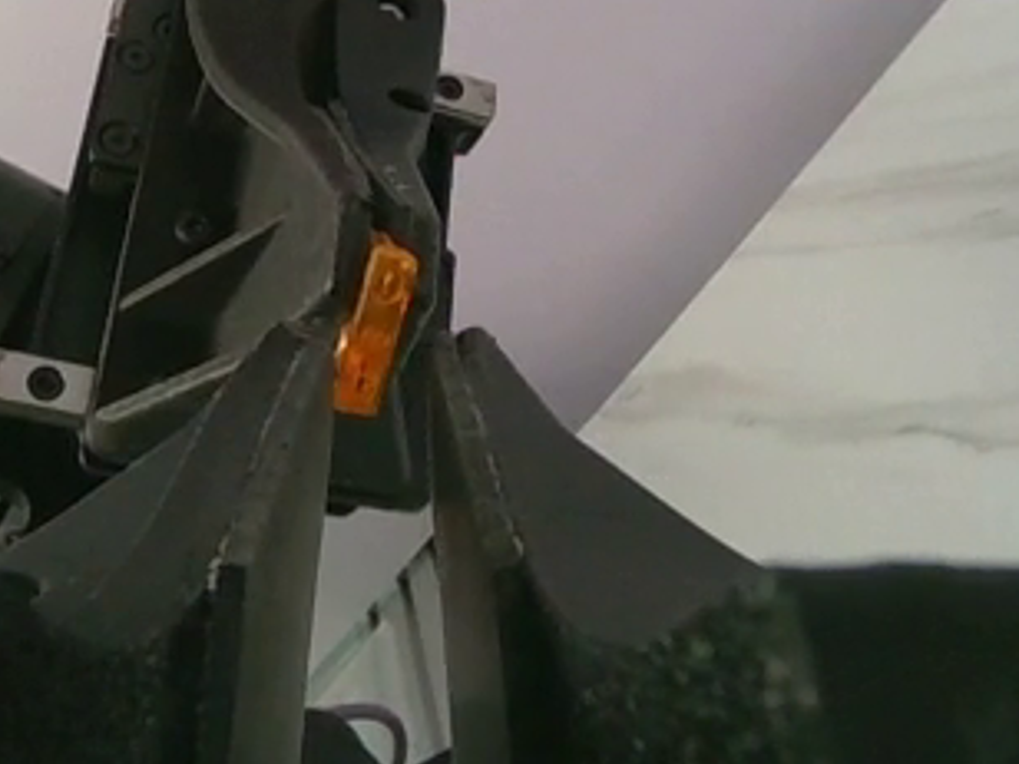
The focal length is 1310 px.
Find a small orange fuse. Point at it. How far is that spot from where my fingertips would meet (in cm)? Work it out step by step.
Where the fingertips would meet: at (353, 354), depth ≈ 14.9 cm
Small orange fuse: at (368, 345), depth ≈ 14.7 cm
Ahead = object depth − fingertip depth = 14.7 − 14.9 = -0.2 cm
Right of the fingertips ≈ 0.2 cm
Down from the fingertips ≈ -0.1 cm
Distance = √(ahead² + right² + down²) = √((-0.2)² + 0.2² + (-0.1)²) = 0.3 cm
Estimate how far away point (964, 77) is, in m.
0.636
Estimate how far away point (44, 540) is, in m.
0.083
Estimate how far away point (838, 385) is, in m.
0.567
